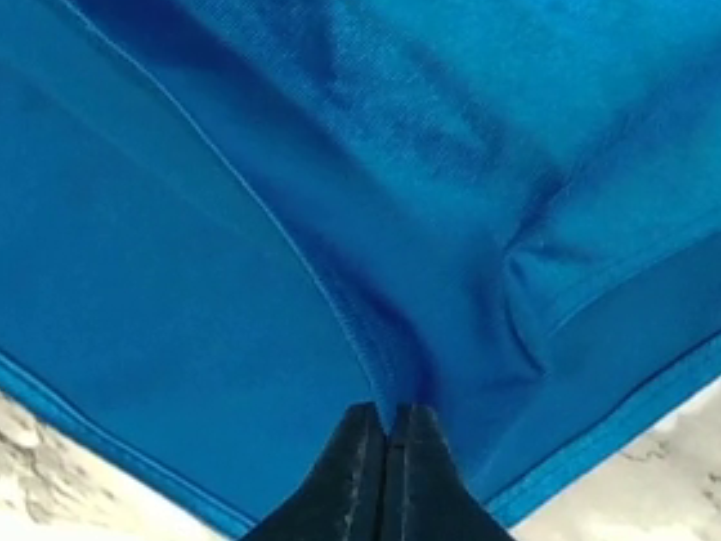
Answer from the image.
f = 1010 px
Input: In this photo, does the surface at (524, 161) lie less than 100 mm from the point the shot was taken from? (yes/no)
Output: No.
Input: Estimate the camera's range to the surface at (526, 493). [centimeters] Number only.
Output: 21.4
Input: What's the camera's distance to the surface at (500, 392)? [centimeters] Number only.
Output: 20.2
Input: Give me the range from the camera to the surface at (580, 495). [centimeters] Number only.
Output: 22.2
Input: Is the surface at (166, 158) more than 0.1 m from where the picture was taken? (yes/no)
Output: Yes.
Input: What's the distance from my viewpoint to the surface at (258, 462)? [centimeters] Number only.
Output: 22.1
